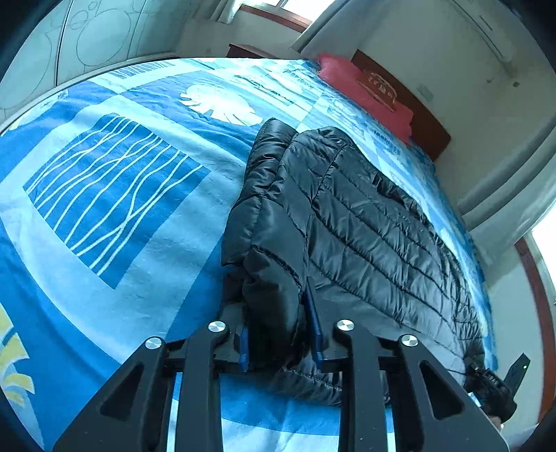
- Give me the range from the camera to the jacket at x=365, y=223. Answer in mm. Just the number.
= 185
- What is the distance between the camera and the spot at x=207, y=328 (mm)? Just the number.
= 72
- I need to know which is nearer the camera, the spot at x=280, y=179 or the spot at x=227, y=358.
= spot at x=227, y=358
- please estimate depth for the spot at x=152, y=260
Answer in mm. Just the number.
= 126
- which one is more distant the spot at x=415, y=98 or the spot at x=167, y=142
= spot at x=415, y=98
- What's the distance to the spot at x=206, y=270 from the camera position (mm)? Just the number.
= 144
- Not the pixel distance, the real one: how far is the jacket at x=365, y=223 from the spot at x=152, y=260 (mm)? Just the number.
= 178
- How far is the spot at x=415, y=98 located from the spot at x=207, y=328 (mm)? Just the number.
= 2018
